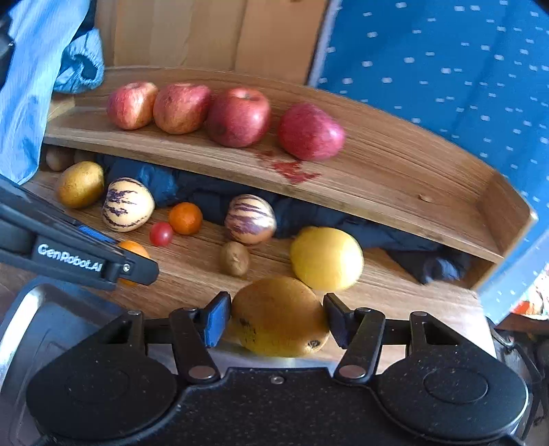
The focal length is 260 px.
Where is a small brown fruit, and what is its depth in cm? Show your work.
Position in the image: (235, 257)
Edge pixels: (234, 241), (234, 276)
Apparent size = 276 - 241 = 35 px
Physical size ≈ 2.9 cm
Distance from the camera = focal length * physical size / apparent size = 260 * 2.9 / 35 = 21.5 cm
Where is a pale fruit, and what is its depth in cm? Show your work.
Position in the image: (326, 259)
Edge pixels: (290, 258), (363, 260)
Apparent size = sqrt((363 - 290)^2 + (260 - 258)^2) = 73 px
Physical size ≈ 6.2 cm
Distance from the camera = focal length * physical size / apparent size = 260 * 6.2 / 73 = 22.1 cm
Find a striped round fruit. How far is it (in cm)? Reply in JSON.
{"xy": [128, 206], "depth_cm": 20.5}
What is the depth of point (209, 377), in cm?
5.4
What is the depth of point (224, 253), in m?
0.214
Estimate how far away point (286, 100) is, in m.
0.263
